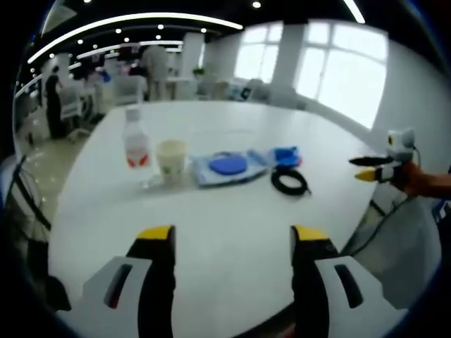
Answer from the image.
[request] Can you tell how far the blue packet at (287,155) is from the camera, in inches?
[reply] About 18.5 inches.
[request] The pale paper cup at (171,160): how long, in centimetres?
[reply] Around 9.2 centimetres long.
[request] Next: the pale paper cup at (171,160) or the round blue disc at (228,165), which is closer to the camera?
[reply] the pale paper cup
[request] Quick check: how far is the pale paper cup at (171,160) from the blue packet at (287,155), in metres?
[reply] 0.361 metres or so.
